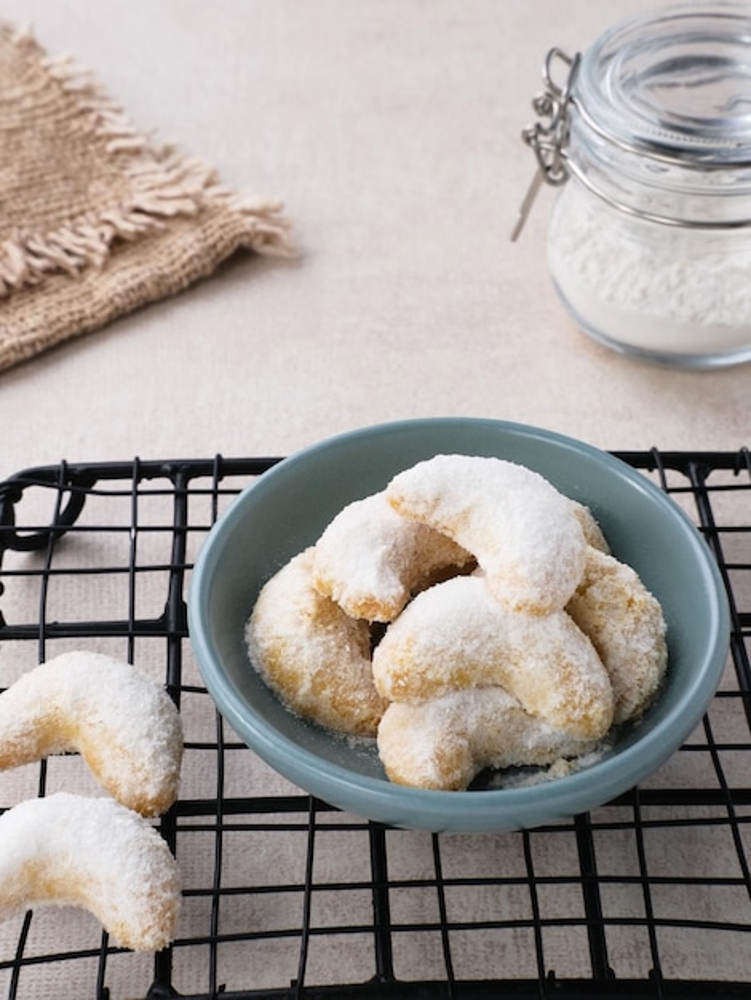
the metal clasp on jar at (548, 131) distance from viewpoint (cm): 67
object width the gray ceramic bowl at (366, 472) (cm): 14
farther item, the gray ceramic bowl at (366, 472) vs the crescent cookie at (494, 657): gray ceramic bowl
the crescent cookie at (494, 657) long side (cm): 6
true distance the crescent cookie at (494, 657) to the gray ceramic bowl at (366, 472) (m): 0.09
